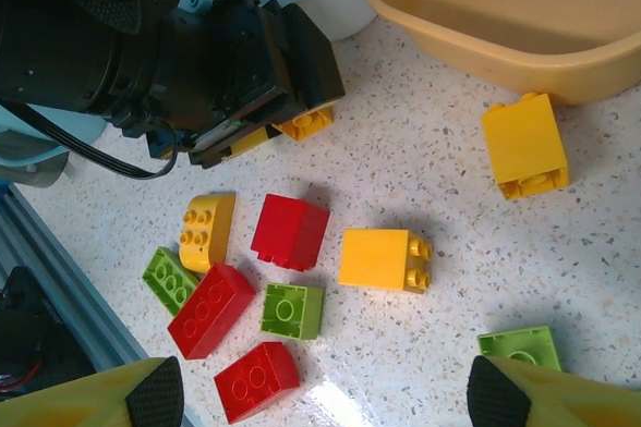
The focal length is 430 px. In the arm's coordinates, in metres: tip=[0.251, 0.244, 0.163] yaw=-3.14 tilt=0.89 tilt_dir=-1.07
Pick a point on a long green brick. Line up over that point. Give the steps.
Long green brick: pixel (170, 281)
Where the gripper would land: (475, 358)
Error right in the picture ≈ -0.225 m
Error up in the picture ≈ 0.057 m
Picture right, in the arm's axes = (cos(yaw), sin(yaw)) = (cos(-3.14), sin(-3.14)) = (-1.000, -0.002)
Picture up, in the arm's axes = (-sin(yaw), cos(yaw)) = (0.002, -1.000)
Move = error right * picture right + error up * picture up = -0.225 * (-1.000, -0.002) + 0.057 * (0.002, -1.000) = (0.225, -0.057) m
New position = tip + move = (0.251, 0.244) + (0.225, -0.057) = (0.476, 0.187) m
Length of the move = sqrt(0.225^2 + (-0.057)^2) = 0.232 m
Lined up before moving (within 0.02 m)? 0.232 >= 0.02, so no
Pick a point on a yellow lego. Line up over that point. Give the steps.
Yellow lego: pixel (521, 134)
Where the gripper would land: (475, 358)
Error right in the picture ≈ 0.039 m
Error up in the picture ≈ 0.102 m
Picture right, in the arm's axes = (cos(yaw), sin(yaw)) = (cos(-3.14), sin(-3.14)) = (-1.000, -0.002)
Picture up, in the arm's axes = (-sin(yaw), cos(yaw)) = (0.002, -1.000)
Move = error right * picture right + error up * picture up = 0.039 * (-1.000, -0.002) + 0.102 * (0.002, -1.000) = (-0.039, -0.102) m
New position = tip + move = (0.251, 0.244) + (-0.039, -0.102) = (0.212, 0.142) m
Length of the move = sqrt((-0.039)^2 + (-0.102)^2) = 0.109 m
Lined up before moving (within 0.02 m)? 0.109 >= 0.02, so no
